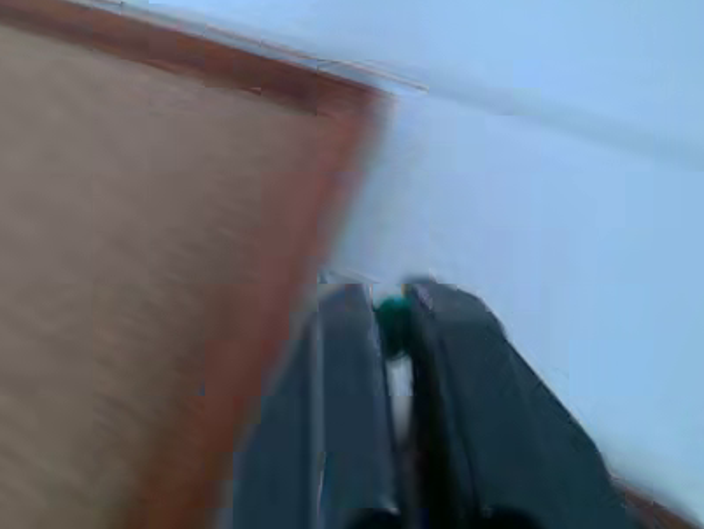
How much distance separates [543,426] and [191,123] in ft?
0.628

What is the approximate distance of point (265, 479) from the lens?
0.207ft

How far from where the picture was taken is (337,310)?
8.4 centimetres

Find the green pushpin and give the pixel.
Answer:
[391, 331]

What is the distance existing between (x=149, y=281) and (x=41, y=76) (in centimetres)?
9.9

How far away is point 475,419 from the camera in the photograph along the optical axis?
0.067 metres

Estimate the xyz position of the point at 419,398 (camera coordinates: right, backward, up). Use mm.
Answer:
(8, -80, -15)

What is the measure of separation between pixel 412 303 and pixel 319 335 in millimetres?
17

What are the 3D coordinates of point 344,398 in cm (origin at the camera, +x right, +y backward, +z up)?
(-0.1, -6.9, -1.3)

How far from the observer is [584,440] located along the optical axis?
0.068m

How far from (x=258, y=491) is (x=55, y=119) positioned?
204 millimetres

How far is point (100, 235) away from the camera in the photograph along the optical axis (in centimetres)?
20.6

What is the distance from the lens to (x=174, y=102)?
0.780ft

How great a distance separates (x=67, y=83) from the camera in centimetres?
23.9

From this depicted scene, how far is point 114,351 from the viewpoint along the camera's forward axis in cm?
18.6
